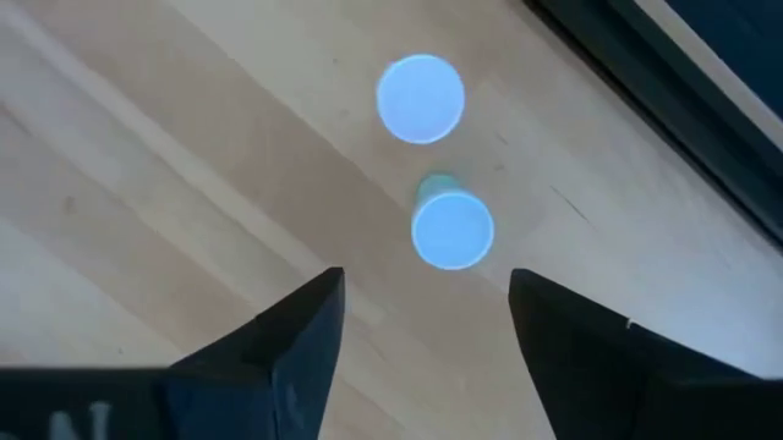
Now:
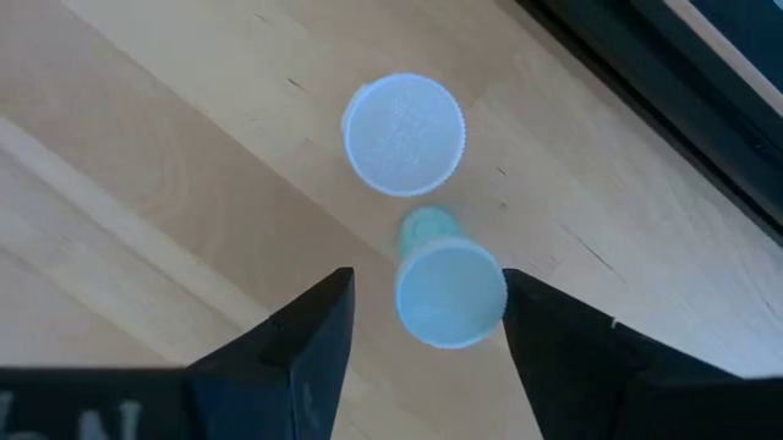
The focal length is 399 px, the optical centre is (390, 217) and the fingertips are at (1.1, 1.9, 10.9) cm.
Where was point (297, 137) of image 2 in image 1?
[338, 107]
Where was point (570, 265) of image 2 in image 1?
[553, 216]
